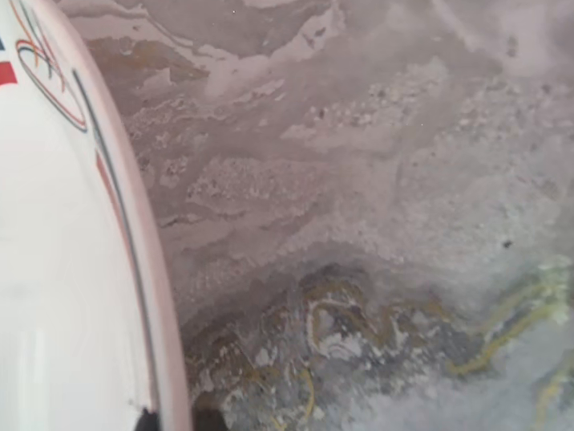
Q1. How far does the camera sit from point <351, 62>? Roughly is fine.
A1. 16 cm.

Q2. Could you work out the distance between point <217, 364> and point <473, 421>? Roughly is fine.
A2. 7 cm.

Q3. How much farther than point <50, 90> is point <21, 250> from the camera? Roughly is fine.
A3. 3 cm.

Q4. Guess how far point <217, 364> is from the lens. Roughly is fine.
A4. 18 cm.

